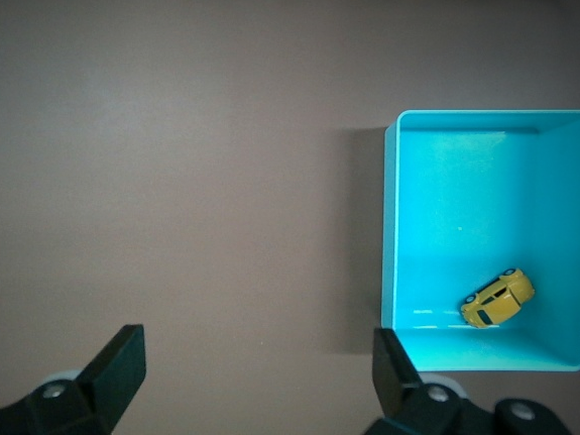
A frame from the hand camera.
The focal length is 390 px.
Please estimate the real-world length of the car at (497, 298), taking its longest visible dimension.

~4.1 in.

